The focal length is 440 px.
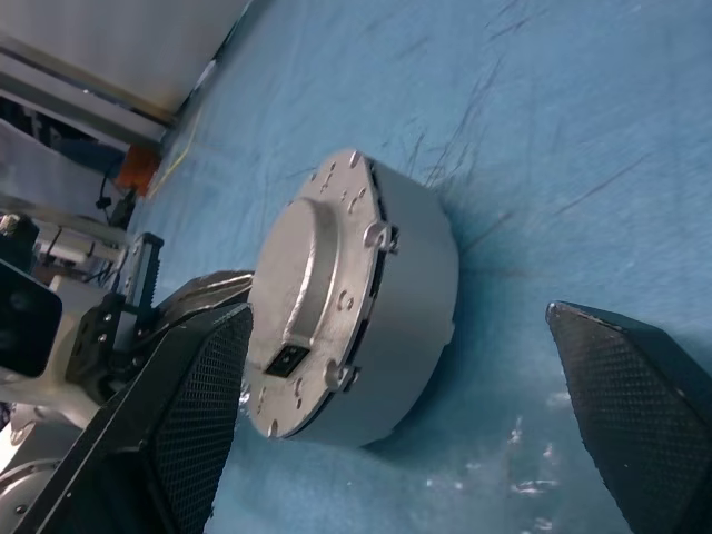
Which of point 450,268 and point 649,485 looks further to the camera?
point 450,268

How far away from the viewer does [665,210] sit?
10.0 centimetres

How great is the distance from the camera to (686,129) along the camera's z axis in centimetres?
10.1

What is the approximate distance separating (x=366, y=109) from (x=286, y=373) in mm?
164

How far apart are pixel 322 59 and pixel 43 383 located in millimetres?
275

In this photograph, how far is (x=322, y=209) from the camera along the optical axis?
13.4 centimetres

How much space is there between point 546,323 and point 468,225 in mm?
46

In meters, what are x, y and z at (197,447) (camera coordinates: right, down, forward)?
(-0.026, 0.029, 0.071)

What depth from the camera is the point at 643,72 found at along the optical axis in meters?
0.114

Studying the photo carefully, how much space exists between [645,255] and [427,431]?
0.078m

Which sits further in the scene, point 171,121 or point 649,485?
point 171,121

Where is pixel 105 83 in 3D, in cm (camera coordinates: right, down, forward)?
(-58.8, -43.8, 101.7)

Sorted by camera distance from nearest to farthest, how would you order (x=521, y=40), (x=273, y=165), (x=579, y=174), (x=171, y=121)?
(x=579, y=174) < (x=521, y=40) < (x=273, y=165) < (x=171, y=121)

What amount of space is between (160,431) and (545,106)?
13.8 centimetres

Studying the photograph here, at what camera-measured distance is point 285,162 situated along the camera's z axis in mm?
324

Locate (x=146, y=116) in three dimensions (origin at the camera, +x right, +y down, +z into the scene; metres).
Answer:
(-0.523, -0.385, 1.089)

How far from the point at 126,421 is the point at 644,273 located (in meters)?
0.107

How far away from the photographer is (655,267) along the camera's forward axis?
0.098m

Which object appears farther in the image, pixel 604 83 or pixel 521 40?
pixel 521 40

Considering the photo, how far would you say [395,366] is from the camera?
115mm

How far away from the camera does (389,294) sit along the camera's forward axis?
11.1 cm

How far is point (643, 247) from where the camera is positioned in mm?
101

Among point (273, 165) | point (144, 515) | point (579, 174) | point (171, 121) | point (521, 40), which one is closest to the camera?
point (144, 515)
